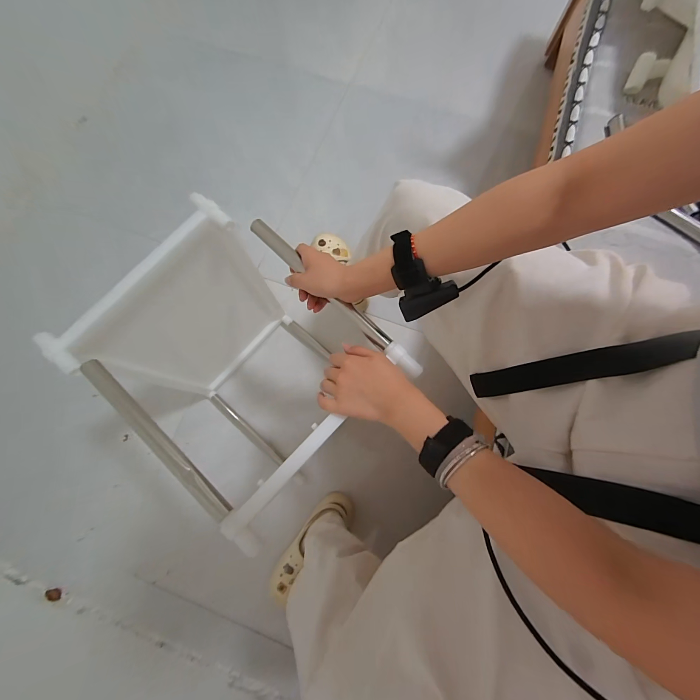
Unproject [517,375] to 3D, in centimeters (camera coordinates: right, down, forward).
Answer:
(20.0, 3.0, 37.6)

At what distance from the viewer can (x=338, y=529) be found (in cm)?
60.4

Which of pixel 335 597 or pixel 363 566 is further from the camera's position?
pixel 363 566

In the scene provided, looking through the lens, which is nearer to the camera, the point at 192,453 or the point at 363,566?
the point at 363,566

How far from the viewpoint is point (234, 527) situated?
1.148ft

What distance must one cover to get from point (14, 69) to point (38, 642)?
1.489 m

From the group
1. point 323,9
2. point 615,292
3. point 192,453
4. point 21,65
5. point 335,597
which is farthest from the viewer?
point 323,9

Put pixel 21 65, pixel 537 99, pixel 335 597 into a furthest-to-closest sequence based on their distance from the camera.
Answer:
pixel 537 99
pixel 21 65
pixel 335 597

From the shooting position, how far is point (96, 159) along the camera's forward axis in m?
1.092

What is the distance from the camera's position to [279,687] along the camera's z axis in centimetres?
67.6

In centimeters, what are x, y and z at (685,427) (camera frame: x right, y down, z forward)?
(27.6, 6.4, 25.9)

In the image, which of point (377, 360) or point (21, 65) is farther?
point (21, 65)

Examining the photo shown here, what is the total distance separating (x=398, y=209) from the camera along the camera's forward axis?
460 millimetres

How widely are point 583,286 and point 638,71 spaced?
518 millimetres

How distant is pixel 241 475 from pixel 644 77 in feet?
3.792

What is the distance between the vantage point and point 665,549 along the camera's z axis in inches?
9.51

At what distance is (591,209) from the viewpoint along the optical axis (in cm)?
24.6

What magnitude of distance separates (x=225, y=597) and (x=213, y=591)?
31mm

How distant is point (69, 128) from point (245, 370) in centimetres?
104.4

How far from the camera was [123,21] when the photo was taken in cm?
102.2

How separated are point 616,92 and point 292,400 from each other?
902 millimetres

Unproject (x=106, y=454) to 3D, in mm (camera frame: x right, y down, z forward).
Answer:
(-604, 259, 781)

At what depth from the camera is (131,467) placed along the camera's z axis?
2.552 ft
